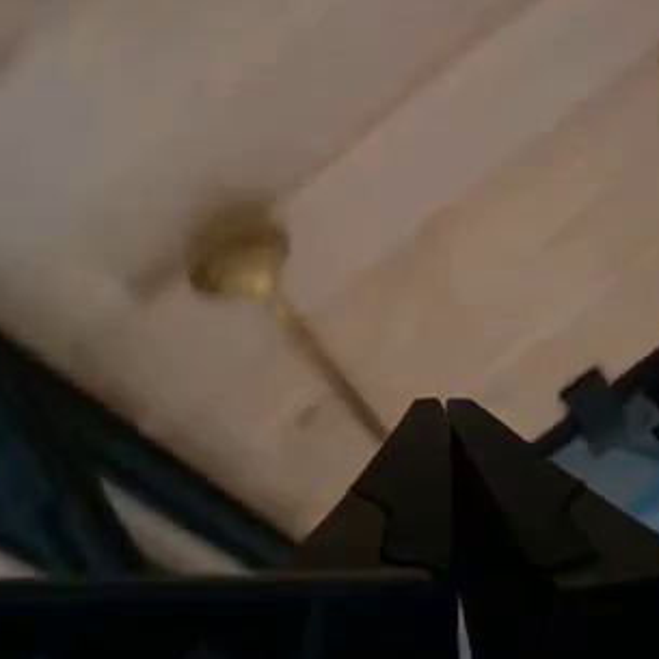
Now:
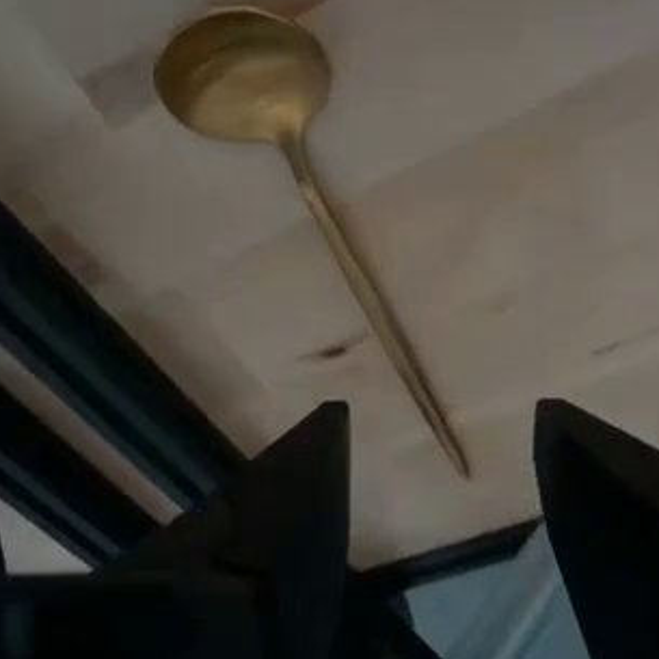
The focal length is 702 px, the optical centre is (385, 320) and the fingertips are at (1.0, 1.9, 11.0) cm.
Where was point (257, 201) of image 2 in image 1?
[248, 333]
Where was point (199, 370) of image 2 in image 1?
[213, 454]
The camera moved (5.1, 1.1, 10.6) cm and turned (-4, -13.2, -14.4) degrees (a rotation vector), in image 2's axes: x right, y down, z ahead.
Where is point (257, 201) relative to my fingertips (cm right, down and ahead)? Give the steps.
In image 1: (248, 333)
Lens distortion: small
Without the rotation = (248, 333) rotated by (4, 13.2, 14.4) degrees = (417, 271)
Disparity in x = 417 - 257 = 160 px
Pixels from centre = 417 - 385 = 32 px
Depth = (focal length * move right - pixels from centre * move ahead) / disparity = (702 * 5.1 - 32 * 10.6) / 160 = (3580.2 - 339.2) / 160 = 3241 / 160 = 20.3 cm
Right of the camera = (x - centre x) * depth / focal length = (257 - 385) * 20.3 / 702 = -3.7 cm
Down from the camera = (y - centre y) * depth / focal length = (201 - 320) * 20.3 / 702 = -3.4 cm
From the fingertips = (right, down, depth) - fingertips = (-3.7, -3.4, 20.3) - (1.0, 1.9, 11.0) = (-4.7, -5.3, 9.3) cm
Between the fingers? no
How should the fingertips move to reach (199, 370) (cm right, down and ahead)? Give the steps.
In image 1: (213, 454)
Lens distortion: small
Without the rotation = (213, 454) rotated by (4, 13.2, 14.4) degrees = (357, 375)
Disparity in x = 357 - 199 = 158 px
Pixels from centre = 357 - 385 = -28 px
Depth = (focal length * move right - pixels from centre * move ahead) / disparity = (702 * 5.1 - (-28) * 10.6) / 158 = (3580.2 - (-296.8)) / 158 = 3877 / 158 = 24.5 cm
Right of the camera = (x - centre x) * depth / focal length = (199 - 385) * 24.5 / 702 = -6.5 cm
Down from the camera = (y - centre y) * depth / focal length = (370 - 320) * 24.5 / 702 = 1.7 cm
From the fingertips = (right, down, depth) - fingertips = (-6.5, 1.7, 24.5) - (1.0, 1.9, 11.0) = (-7.5, -0.2, 13.5) cm
Between the fingers? no
